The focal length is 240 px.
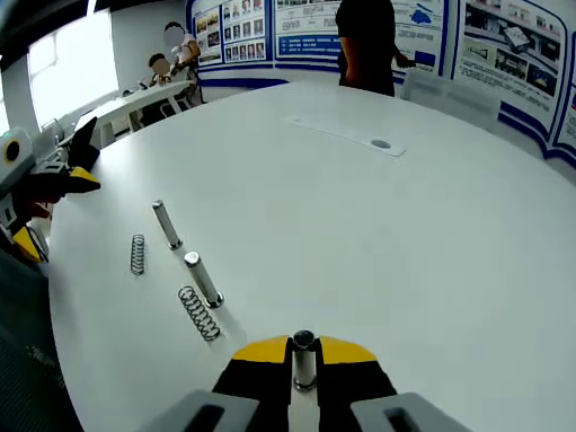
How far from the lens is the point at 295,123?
0.525 m

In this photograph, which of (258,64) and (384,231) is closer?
(384,231)

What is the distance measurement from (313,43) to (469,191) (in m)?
2.465

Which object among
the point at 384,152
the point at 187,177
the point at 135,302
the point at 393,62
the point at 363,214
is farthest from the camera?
the point at 393,62

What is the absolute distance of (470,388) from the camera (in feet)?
0.341

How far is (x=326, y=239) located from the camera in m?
0.239

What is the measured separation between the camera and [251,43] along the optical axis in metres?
2.544

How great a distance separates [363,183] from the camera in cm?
31.8

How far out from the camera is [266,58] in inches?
99.72

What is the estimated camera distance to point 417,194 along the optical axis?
0.967ft

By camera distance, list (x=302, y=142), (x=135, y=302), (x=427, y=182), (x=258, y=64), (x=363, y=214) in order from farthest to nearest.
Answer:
(x=258, y=64) → (x=302, y=142) → (x=427, y=182) → (x=363, y=214) → (x=135, y=302)

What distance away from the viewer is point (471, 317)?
0.152 metres

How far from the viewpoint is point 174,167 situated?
390mm

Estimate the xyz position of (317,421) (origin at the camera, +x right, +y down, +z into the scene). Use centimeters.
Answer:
(1.6, 13.4, 11.1)

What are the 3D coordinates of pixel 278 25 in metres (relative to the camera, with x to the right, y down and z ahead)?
(-0.155, -2.234, 2.125)

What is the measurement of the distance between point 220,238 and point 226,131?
349 mm

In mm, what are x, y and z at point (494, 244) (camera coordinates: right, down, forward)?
(258, 33, 214)

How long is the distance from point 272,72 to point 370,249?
3.026 metres

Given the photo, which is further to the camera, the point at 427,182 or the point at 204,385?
the point at 427,182

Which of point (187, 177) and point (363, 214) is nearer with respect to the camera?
point (363, 214)

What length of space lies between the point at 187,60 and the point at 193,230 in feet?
8.611

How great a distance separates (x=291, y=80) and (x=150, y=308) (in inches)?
112.81

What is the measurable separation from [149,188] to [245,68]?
3271mm
